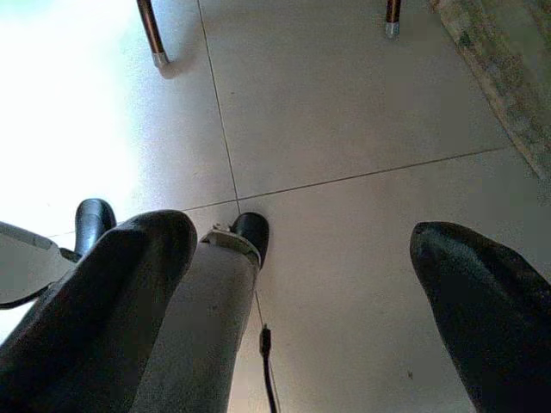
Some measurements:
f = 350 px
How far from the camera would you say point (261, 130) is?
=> Roughly 62.0 centimeters.
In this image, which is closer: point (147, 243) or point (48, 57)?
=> The closer one is point (147, 243).
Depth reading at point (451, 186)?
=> Maybe 61.7 centimeters.
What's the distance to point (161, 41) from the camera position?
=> Looks like 60.2 centimeters.
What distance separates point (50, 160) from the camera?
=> 61.9 centimeters, roughly.
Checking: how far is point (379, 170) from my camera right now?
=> I'd say 61.7 centimeters.
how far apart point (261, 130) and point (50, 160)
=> I get 38.0 centimeters.
